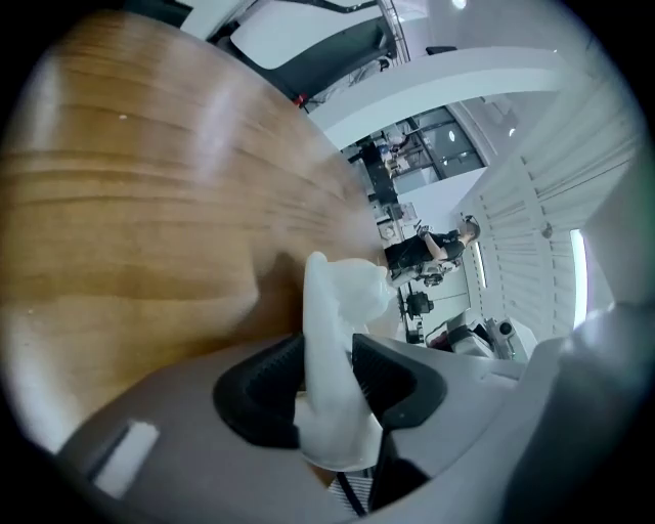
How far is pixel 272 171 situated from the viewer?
153mm

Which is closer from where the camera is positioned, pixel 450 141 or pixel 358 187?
pixel 358 187

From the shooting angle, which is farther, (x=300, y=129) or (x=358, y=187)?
(x=358, y=187)

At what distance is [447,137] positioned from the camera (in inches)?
162.47

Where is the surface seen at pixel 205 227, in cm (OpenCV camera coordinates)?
(-8.0, -2.2, 8.5)

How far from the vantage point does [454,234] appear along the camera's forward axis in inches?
51.62

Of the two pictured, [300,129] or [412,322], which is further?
[412,322]

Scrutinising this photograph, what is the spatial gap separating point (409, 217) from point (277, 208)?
5277 mm

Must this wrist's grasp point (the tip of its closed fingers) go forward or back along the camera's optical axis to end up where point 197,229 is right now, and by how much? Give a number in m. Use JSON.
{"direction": "back", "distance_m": 0.030}

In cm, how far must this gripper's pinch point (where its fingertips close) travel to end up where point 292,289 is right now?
5.8

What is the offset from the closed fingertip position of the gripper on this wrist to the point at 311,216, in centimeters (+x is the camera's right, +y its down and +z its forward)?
(-2.9, -11.3, 9.1)

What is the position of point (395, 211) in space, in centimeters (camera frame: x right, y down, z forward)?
(85.4, -62.1, 179.0)

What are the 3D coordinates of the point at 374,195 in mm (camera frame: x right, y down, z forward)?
(376, -523, 1159)

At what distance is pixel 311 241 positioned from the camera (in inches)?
7.41

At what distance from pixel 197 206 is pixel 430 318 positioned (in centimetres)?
597.6

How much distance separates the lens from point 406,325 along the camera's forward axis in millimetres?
4441

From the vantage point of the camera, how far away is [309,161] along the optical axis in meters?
0.236

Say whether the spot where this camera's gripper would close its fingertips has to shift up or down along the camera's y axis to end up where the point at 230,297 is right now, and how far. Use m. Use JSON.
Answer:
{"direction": "up", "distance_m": 0.029}

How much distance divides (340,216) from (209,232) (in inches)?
9.35

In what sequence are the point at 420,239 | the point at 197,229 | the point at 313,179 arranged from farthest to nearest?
the point at 420,239
the point at 313,179
the point at 197,229

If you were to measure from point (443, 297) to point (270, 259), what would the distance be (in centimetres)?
587.6

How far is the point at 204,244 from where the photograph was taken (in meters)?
0.083

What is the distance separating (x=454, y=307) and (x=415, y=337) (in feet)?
5.482

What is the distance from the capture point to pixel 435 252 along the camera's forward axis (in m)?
1.274

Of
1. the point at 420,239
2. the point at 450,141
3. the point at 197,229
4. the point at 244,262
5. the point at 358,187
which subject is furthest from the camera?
the point at 450,141

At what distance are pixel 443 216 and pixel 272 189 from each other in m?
6.154

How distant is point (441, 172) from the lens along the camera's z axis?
4577 millimetres
